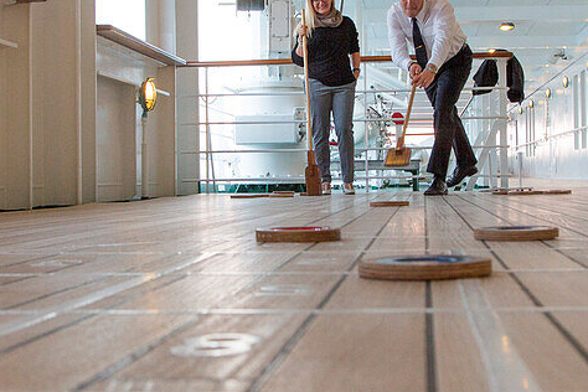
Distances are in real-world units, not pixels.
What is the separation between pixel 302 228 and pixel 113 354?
3.53 ft

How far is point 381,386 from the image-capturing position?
1.90 ft

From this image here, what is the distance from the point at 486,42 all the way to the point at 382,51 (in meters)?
2.31

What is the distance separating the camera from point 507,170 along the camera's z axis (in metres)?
6.96

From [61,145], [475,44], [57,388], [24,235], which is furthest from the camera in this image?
[475,44]

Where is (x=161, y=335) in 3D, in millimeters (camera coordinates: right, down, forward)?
(-115, 121, 776)

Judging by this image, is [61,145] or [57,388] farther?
[61,145]

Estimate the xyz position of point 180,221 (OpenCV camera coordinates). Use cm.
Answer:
(-37, 8, 288)

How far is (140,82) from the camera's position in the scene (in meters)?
5.95

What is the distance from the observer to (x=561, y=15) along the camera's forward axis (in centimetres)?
1118

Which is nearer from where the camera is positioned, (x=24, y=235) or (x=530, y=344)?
(x=530, y=344)

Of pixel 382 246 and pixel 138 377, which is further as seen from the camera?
pixel 382 246

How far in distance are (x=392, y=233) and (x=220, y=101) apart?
24.6 ft

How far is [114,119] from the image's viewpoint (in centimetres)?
566

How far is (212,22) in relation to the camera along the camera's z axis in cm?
1032

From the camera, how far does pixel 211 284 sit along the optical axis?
3.77 feet

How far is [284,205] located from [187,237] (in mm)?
1823

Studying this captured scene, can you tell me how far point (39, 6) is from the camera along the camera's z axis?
173 inches

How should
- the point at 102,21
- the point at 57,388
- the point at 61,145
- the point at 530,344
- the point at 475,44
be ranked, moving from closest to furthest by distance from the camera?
the point at 57,388, the point at 530,344, the point at 61,145, the point at 102,21, the point at 475,44

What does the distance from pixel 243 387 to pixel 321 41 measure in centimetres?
428

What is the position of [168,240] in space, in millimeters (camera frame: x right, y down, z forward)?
(-286, 99, 2019)

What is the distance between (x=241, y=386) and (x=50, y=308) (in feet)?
1.46

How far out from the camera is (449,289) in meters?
1.05
